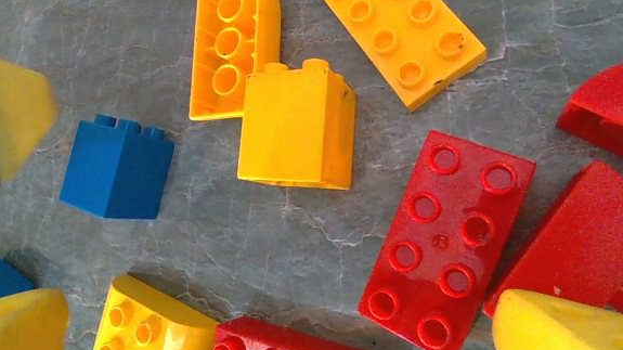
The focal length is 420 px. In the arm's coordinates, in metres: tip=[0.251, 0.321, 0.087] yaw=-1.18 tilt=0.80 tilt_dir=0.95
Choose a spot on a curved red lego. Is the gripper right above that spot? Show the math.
Curved red lego: pixel (593, 112)
Where the gripper would land: (357, 287)
Offset right in the image ≈ 0.067 m
Offset up in the image ≈ 0.047 m
Image right, in the arm's axes = (cos(yaw), sin(yaw)) = (cos(-1.18), sin(-1.18)) = (0.381, -0.925)
Image up, in the arm's axes = (-sin(yaw), cos(yaw)) = (0.925, 0.381)
Move = offset right × image right + offset up × image up = 0.067 × (0.381, -0.925) + 0.047 × (0.925, 0.381) = (0.069, -0.044) m
Target = tip + move = (0.251, 0.321) + (0.069, -0.044) = (0.320, 0.277) m
Length of the move = √(0.069² + (-0.044)²) = 0.082 m
Lined up (within 0.02 m)? 0.082 ≥ 0.02, so no
